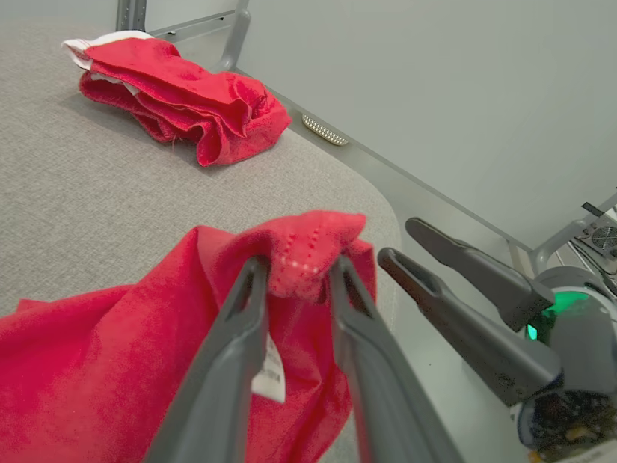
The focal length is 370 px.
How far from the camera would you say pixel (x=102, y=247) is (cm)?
Depth: 23.4cm.
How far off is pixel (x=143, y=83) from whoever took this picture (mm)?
Approximately 287mm.
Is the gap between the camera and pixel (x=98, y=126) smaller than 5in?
No
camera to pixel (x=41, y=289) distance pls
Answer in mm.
It's roughly 196mm from the lens.
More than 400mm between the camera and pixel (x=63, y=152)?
No
